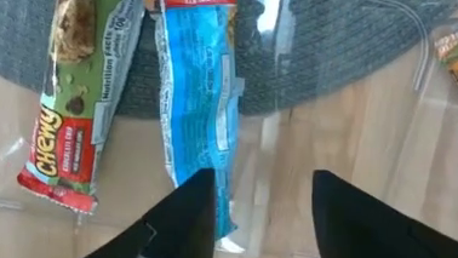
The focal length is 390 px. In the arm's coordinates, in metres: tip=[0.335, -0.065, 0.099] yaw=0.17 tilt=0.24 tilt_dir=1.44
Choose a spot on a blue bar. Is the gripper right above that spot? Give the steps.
Blue bar: pixel (199, 102)
Where the gripper would land: (241, 142)
Error right in the image ≈ -0.018 m
Error up in the image ≈ 0.018 m
Image right, in the arm's axes = (cos(yaw), sin(yaw)) = (cos(0.17), sin(0.17)) = (0.986, 0.169)
Image up, in the arm's axes = (-sin(yaw), cos(yaw)) = (-0.169, 0.986)
Move = error right × image right + error up × image up = -0.018 × (0.986, 0.169) + 0.018 × (-0.169, 0.986) = (-0.021, 0.015) m
Goal = tip + move = (0.335, -0.065) + (-0.021, 0.015) = (0.314, -0.050) m
Length of the move = √((-0.021)² + 0.015²) = 0.026 m
Lined up (within 0.02 m)? 0.026 ≥ 0.02, so no
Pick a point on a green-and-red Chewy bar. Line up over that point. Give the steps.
Green-and-red Chewy bar: pixel (86, 67)
Where the gripper would land: (241, 142)
Error right in the image ≈ -0.064 m
Error up in the image ≈ 0.033 m
Image right, in the arm's axes = (cos(yaw), sin(yaw)) = (cos(0.17), sin(0.17)) = (0.986, 0.169)
Image up, in the arm's axes = (-sin(yaw), cos(yaw)) = (-0.169, 0.986)
Move = error right × image right + error up × image up = -0.064 × (0.986, 0.169) + 0.033 × (-0.169, 0.986) = (-0.069, 0.022) m
Goal = tip + move = (0.335, -0.065) + (-0.069, 0.022) = (0.266, -0.043) m
Length of the move = √((-0.069)² + 0.022²) = 0.072 m
Lined up before moving (within 0.02 m)? 0.072 ≥ 0.02, so no
